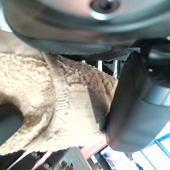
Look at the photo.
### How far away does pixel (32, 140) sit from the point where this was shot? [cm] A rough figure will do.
9 cm

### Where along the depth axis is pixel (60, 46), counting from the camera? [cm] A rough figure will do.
6 cm

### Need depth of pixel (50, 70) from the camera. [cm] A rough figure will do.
8 cm

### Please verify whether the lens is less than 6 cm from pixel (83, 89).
no

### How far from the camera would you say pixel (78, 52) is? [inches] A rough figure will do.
3 in

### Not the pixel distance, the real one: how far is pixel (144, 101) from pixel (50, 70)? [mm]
65 mm

